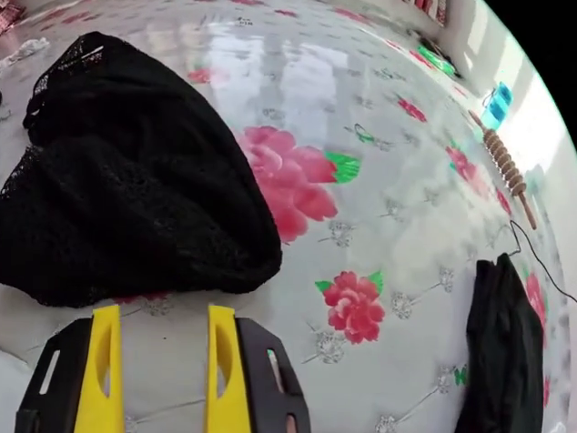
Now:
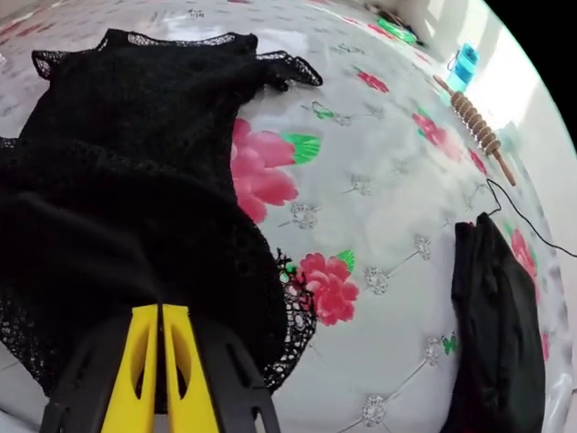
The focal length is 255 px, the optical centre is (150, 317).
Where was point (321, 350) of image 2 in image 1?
[345, 366]
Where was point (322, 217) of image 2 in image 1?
[357, 237]
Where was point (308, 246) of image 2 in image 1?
[343, 263]
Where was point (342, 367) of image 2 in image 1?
[362, 384]
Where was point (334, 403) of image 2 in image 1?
[350, 418]
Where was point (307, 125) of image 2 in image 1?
[348, 146]
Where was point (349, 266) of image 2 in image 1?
[377, 288]
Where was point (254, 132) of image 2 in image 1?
[298, 146]
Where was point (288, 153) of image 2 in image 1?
[330, 171]
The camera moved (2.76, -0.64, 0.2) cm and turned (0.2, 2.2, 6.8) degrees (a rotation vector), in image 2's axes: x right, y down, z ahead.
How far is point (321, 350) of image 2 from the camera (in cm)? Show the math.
Match in image 1: (345, 366)
Lens distortion: too large to triangulate
Depth by eye ≈ 24.7 cm
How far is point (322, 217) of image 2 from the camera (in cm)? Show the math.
Match in image 1: (357, 237)
Lens distortion: too large to triangulate
Depth by eye ≈ 27.2 cm
